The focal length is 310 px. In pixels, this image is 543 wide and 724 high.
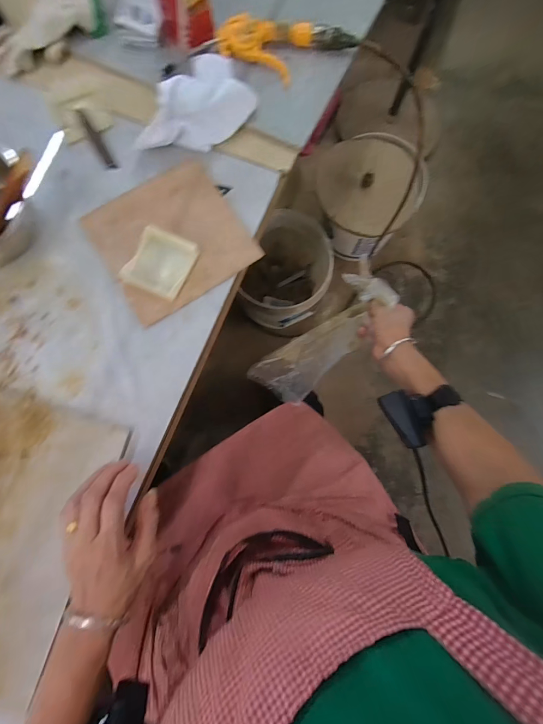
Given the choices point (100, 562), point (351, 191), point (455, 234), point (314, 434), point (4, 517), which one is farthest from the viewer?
point (455, 234)

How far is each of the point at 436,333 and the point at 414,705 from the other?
1.190m

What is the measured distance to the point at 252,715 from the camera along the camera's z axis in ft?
0.618

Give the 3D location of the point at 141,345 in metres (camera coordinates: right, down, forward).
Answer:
(-0.165, -0.020, 0.390)

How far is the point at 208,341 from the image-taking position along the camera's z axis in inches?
15.69

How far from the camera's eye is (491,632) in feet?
0.610

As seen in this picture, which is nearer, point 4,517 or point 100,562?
point 100,562

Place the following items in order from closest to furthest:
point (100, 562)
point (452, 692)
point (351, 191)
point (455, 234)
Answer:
point (452, 692)
point (100, 562)
point (351, 191)
point (455, 234)

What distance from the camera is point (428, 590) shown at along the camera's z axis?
0.734 ft

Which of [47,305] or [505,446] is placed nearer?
[505,446]

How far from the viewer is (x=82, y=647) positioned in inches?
10.39

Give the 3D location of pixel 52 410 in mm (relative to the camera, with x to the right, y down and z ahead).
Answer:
(-265, 58, 372)

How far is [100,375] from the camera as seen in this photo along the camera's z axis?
1.257 feet

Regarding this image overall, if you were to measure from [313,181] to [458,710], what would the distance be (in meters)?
1.039

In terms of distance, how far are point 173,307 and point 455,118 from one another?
5.621 ft

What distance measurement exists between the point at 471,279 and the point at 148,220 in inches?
51.30

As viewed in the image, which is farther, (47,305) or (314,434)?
(314,434)

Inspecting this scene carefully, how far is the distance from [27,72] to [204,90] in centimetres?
30.9

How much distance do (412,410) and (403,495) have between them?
872 millimetres

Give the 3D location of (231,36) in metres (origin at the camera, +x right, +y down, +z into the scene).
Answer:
(-0.057, -0.466, 0.441)

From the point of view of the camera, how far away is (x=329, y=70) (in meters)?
0.457

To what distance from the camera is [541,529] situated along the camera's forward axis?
0.246 metres

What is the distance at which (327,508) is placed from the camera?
17.66 inches
